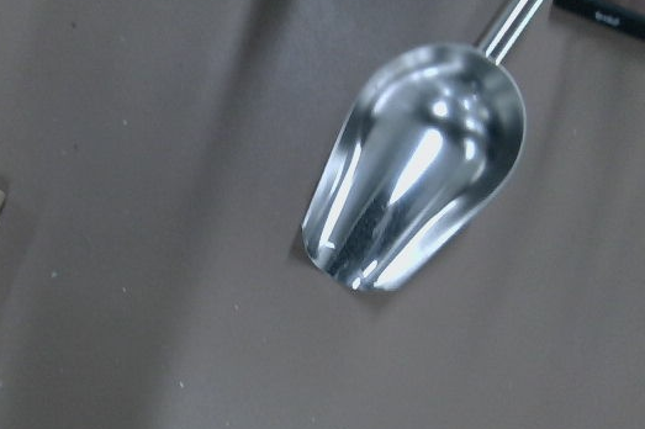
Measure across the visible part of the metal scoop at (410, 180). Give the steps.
Real size ≈ 18.3 cm
Opposite edges: (356, 288), (484, 33)
Apparent size = √((484 − 356)² + (288 − 33)²) = 285 px
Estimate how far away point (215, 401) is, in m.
0.353
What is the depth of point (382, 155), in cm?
33.1
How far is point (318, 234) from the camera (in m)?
0.339
